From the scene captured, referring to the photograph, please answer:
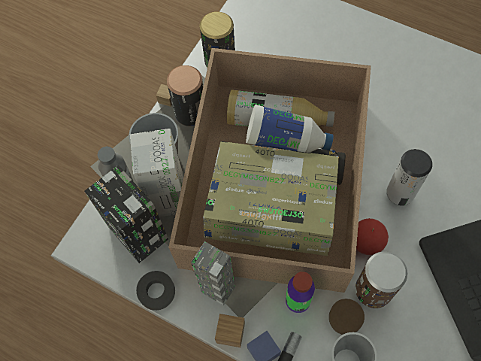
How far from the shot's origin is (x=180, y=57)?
2.01m

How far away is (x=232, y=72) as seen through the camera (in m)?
1.18

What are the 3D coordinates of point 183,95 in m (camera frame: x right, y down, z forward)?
(-0.105, -0.155, 1.094)

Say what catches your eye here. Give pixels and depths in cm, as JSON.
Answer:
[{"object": "bottle", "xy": [300, 292], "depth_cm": 94.1}, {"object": "can", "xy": [185, 93], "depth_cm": 109.1}]

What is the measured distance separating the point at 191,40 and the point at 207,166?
99.9 centimetres

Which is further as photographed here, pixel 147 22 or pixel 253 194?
pixel 147 22

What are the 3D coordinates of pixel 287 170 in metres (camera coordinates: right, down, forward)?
(0.080, -0.017, 1.017)

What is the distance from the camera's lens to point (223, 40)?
1.15m

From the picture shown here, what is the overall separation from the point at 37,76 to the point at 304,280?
1416mm

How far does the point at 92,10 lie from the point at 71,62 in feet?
0.73

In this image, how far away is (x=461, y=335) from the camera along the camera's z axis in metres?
1.01

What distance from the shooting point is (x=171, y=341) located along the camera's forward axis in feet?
5.32

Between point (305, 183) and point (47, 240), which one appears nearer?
point (305, 183)

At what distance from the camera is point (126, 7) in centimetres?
211.2

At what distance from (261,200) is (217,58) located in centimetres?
32.6

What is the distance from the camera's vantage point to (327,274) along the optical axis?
97.0cm

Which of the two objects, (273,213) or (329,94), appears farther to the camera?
(329,94)

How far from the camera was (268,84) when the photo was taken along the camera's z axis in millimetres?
1202
